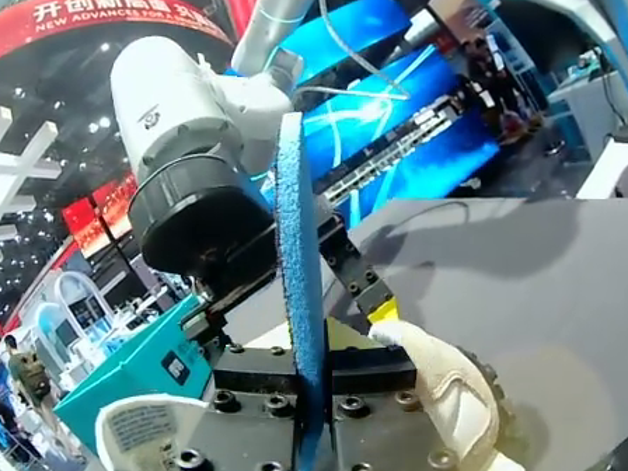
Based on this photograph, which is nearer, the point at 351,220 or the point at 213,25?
the point at 351,220

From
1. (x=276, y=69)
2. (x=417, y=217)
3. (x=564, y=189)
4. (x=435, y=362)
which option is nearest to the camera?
(x=435, y=362)

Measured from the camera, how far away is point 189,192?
0.128 metres

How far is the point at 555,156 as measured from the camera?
5.985 feet

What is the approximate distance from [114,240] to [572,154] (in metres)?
6.887

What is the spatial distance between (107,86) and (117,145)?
142.2cm

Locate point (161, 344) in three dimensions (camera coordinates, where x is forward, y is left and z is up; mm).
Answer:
(454, 270, -197)

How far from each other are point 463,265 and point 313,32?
100.60 inches

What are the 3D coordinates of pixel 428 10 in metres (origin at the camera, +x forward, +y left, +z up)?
(3.254, -1.690, 3.341)

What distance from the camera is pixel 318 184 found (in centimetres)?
243.1

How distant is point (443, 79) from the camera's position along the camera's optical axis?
2407mm

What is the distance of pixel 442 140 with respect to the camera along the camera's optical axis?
2.393m

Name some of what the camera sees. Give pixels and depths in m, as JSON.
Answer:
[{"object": "insole", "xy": [300, 296], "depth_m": 0.075}]

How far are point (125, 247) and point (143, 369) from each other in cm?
581.0

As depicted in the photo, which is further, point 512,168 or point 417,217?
point 512,168

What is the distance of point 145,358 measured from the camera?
0.391 meters

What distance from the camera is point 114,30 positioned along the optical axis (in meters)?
2.853

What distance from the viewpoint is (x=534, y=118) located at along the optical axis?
2563 mm
